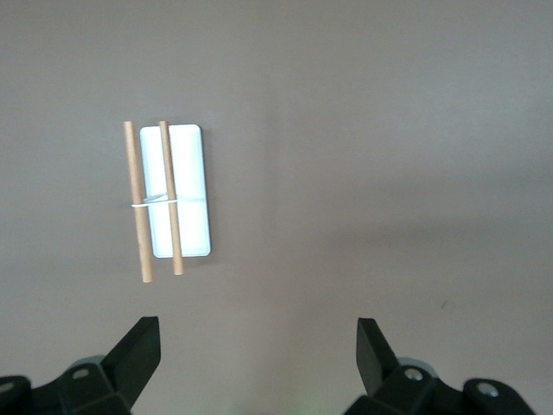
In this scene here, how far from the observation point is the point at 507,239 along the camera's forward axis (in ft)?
2.07

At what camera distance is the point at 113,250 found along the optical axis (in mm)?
636

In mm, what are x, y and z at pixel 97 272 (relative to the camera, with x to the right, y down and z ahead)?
(-352, 119, 644)

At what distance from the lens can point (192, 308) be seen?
2.148 ft

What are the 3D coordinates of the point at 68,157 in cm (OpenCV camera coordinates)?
(-38.6, -9.8, 60.9)

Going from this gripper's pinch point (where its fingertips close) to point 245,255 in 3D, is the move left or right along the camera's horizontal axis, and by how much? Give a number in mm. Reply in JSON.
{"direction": "left", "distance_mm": 53}

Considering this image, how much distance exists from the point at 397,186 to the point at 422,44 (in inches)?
9.78

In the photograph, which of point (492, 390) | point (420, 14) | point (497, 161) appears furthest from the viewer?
point (497, 161)

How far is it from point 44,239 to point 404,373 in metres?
0.72

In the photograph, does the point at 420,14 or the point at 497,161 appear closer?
the point at 420,14

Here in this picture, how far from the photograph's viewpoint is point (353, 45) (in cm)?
57.6

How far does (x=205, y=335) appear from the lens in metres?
0.66

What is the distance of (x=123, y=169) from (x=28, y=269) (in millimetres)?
277

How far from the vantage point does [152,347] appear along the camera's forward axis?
14.6 cm

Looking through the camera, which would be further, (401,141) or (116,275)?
(116,275)

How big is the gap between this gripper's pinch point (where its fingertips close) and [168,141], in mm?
404

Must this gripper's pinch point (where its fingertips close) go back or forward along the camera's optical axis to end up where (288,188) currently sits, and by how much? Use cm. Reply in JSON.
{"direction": "forward", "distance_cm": 45.2}

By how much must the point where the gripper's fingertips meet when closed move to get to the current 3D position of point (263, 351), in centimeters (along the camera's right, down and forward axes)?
(-2.2, 21.9, 50.5)

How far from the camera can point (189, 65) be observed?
22.91 inches

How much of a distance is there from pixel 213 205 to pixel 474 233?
494 millimetres

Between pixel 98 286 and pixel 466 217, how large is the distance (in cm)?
71.5

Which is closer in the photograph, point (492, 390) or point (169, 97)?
point (492, 390)

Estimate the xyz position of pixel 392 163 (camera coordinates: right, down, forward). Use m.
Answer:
(0.207, -0.086, 0.609)

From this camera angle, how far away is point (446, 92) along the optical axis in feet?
1.93

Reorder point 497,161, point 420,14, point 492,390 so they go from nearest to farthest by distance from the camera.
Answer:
point 492,390 → point 420,14 → point 497,161

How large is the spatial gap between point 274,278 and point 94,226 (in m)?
0.35

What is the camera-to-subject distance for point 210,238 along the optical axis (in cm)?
63.1
